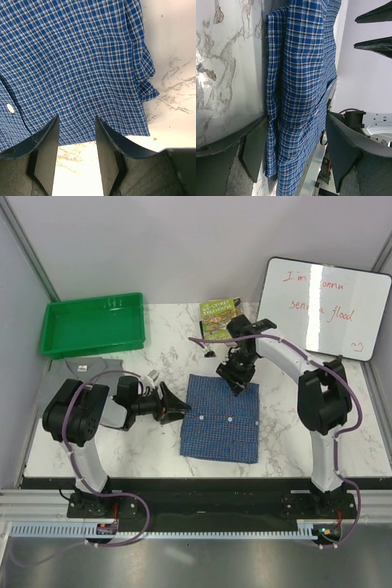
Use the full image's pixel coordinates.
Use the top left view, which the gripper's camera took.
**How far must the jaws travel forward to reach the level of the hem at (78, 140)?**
About 20 mm

